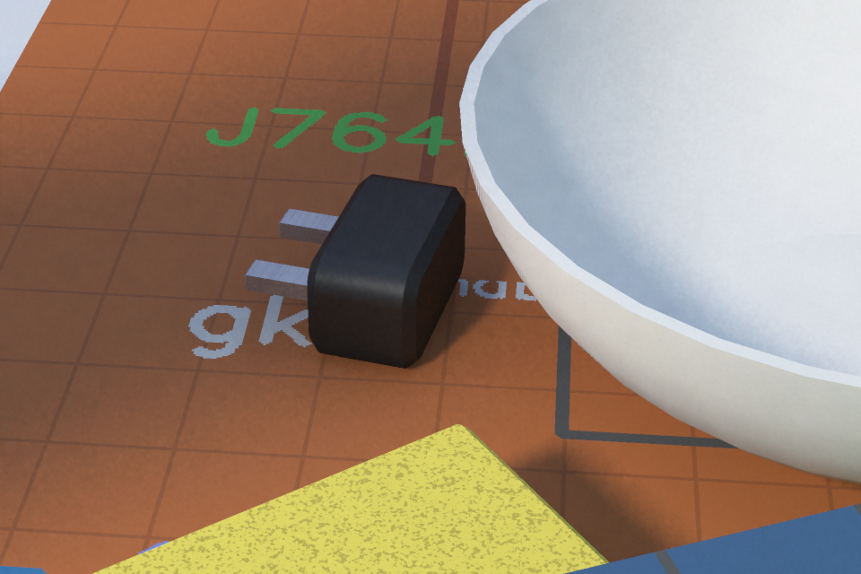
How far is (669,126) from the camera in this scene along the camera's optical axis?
446 mm

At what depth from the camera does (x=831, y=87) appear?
0.458 metres

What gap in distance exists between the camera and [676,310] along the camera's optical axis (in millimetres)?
411

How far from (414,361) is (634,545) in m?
0.069

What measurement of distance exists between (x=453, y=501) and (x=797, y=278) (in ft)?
0.448

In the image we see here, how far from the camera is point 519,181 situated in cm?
40.3

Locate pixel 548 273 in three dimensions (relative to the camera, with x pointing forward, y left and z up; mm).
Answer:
(340, -22, 2)

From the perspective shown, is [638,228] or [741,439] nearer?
[741,439]

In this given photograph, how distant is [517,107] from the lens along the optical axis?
0.412 meters

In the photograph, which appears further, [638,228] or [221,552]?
[638,228]

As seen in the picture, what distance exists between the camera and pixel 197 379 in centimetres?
39.8

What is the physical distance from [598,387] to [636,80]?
0.284ft

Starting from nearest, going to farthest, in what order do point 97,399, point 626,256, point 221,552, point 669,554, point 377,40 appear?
1. point 669,554
2. point 221,552
3. point 97,399
4. point 626,256
5. point 377,40

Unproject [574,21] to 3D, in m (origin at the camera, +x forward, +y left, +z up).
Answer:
(0.431, -0.034, 0.062)

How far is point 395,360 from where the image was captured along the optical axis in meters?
0.396

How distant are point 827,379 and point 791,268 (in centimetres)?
12.4

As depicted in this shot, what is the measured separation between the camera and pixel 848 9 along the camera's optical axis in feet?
1.502
